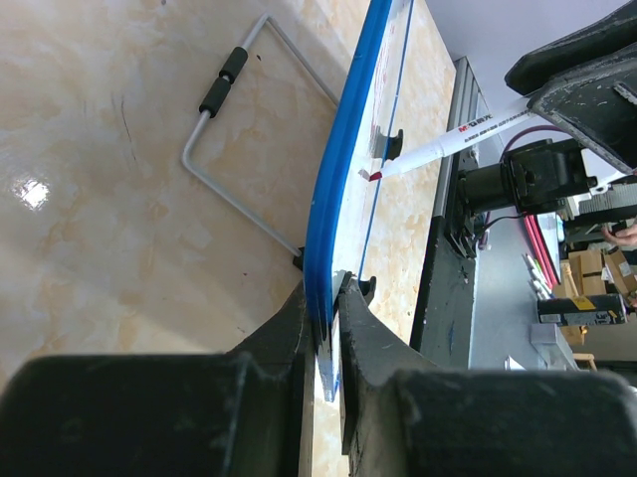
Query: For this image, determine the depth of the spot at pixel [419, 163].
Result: Roughly 7.2 in from the viewpoint.
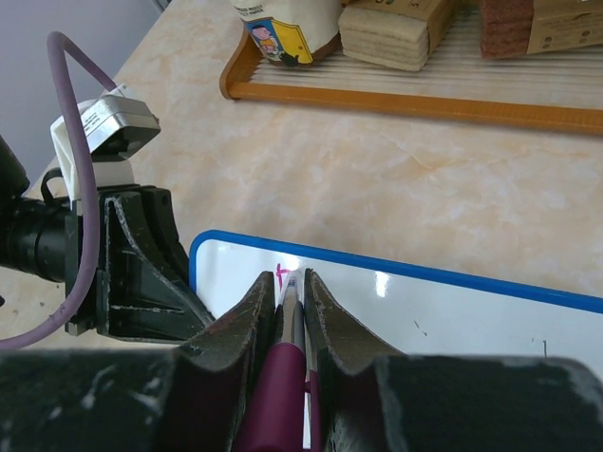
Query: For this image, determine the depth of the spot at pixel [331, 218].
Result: Roughly 15.2 in from the viewpoint.
